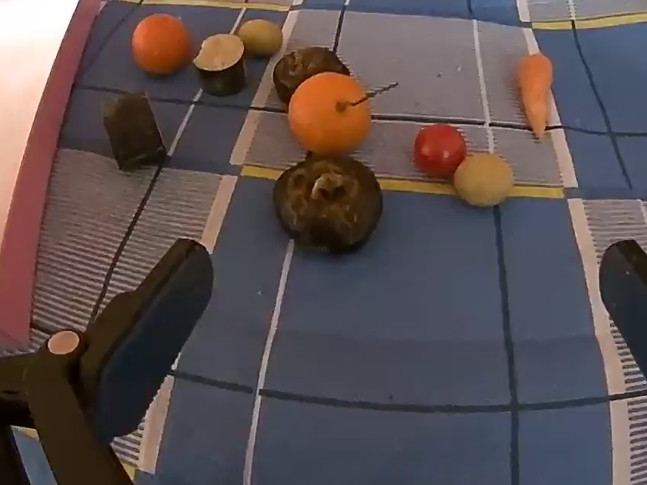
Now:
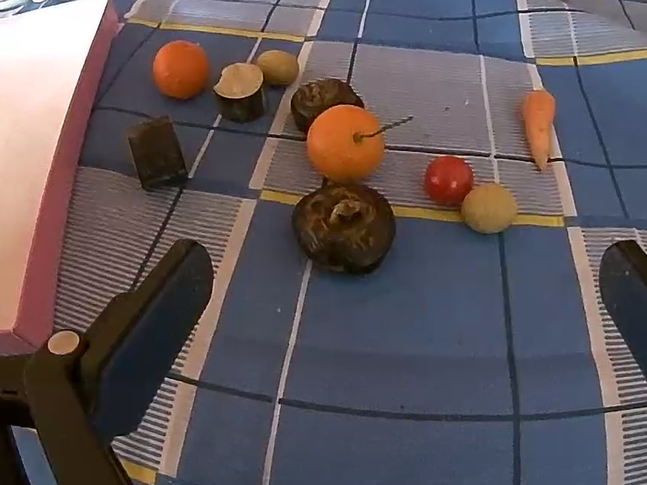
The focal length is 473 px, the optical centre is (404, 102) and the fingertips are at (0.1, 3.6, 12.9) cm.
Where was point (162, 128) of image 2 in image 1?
[137, 104]
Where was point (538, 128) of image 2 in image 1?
[535, 95]
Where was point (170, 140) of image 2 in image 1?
[146, 117]
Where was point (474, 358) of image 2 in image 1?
[468, 342]
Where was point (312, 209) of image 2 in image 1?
[294, 184]
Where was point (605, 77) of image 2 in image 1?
[605, 42]
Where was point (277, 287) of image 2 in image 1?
[257, 268]
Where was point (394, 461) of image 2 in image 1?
[383, 456]
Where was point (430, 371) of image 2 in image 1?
[421, 356]
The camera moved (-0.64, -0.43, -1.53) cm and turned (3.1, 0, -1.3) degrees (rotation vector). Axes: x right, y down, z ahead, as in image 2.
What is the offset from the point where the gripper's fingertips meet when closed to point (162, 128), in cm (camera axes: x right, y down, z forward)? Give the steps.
Same point in image 1: (137, 104)
Lens distortion: too large to triangulate
Depth by eye: about 22.4 cm
Right of the camera: about -12.7 cm
Down from the camera: about 1.4 cm
Offset = (right, down, depth) - fingertips = (-12.7, 1.4, 22.4) - (0.1, 3.6, 12.9) = (-12.8, -2.2, 9.5) cm
Between the fingers? no
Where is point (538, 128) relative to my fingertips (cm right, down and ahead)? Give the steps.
Same point in image 1: (535, 95)
Lens distortion: small
Corrected for the turn = (535, 95) rotated by (-3.1, 0, 1.3) degrees = (535, 124)
Disparity in y = 124 - 128 = -4 px, too small to triangulate
Depth by eye: about 28.3 cm
Right of the camera: about 8.2 cm
Down from the camera: about 1.6 cm
Offset = (right, down, depth) - fingertips = (8.2, 1.6, 28.3) - (0.1, 3.6, 12.9) = (8.1, -2.0, 15.4) cm
Between the fingers? no
